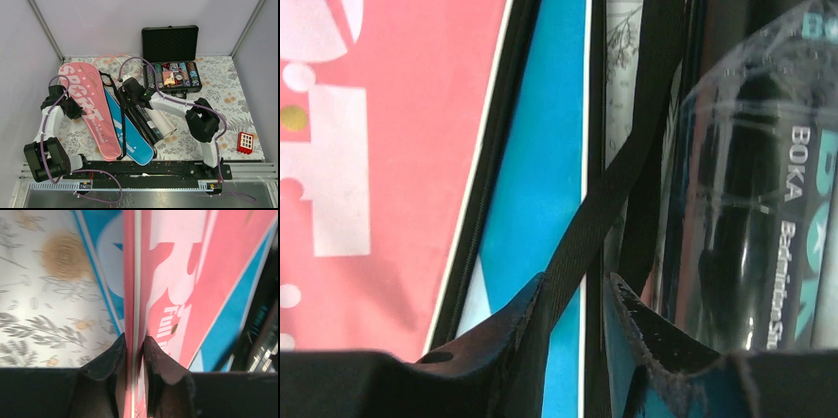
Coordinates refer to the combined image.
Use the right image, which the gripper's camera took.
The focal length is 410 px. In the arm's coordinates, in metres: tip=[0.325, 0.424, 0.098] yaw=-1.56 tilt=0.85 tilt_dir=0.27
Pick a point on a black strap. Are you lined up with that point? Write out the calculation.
Black strap: at (618, 180)
Where the gripper would land, going straight down: (611, 259)
Offset right in the image ≈ 0.003 m
Offset up in the image ≈ 0.040 m
Image right, in the arm's axes = (cos(yaw), sin(yaw)) = (cos(-1.56), sin(-1.56)) = (0.011, -1.000)
Image up, in the arm's axes = (-sin(yaw), cos(yaw)) = (1.000, 0.011)
Move = offset right × image right + offset up × image up = 0.003 × (0.011, -1.000) + 0.040 × (1.000, 0.011) = (0.040, -0.003) m
Target = tip + move = (0.325, 0.424) + (0.040, -0.003) = (0.365, 0.421) m
Length of the move = √(0.040² + (-0.003)²) = 0.040 m
Lined up (within 0.02 m)? 0.040 ≥ 0.02, so no
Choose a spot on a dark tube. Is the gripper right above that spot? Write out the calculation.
Dark tube: at (741, 189)
Where the gripper would land, going straight down: (611, 259)
Offset right in the image ≈ 0.057 m
Offset up in the image ≈ 0.033 m
Image right, in the arm's axes = (cos(yaw), sin(yaw)) = (cos(-1.56), sin(-1.56)) = (0.011, -1.000)
Image up, in the arm's axes = (-sin(yaw), cos(yaw)) = (1.000, 0.011)
Move = offset right × image right + offset up × image up = 0.057 × (0.011, -1.000) + 0.033 × (1.000, 0.011) = (0.034, -0.057) m
Target = tip + move = (0.325, 0.424) + (0.034, -0.057) = (0.359, 0.367) m
Length of the move = √(0.034² + (-0.057)²) = 0.066 m
Lined up (within 0.02 m)? 0.066 ≥ 0.02, so no
